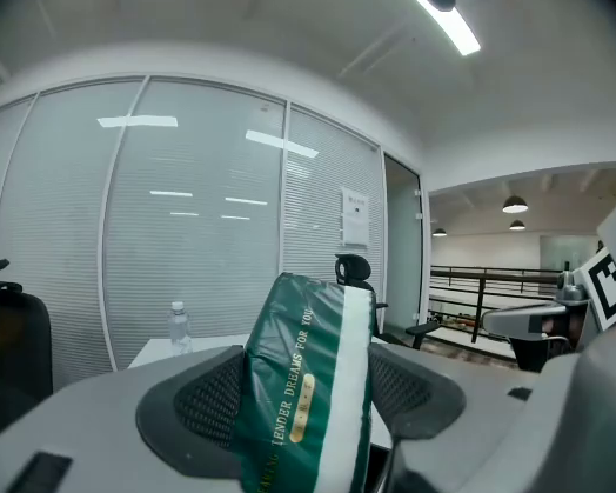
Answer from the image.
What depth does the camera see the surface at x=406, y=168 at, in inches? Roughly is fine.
81 inches
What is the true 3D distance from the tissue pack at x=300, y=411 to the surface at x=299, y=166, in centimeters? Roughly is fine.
137 centimeters
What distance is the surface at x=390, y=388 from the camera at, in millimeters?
60 millimeters
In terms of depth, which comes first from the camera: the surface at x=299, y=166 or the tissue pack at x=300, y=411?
the tissue pack at x=300, y=411
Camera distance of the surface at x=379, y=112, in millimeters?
1800 millimeters
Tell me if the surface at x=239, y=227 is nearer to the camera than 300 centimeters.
yes
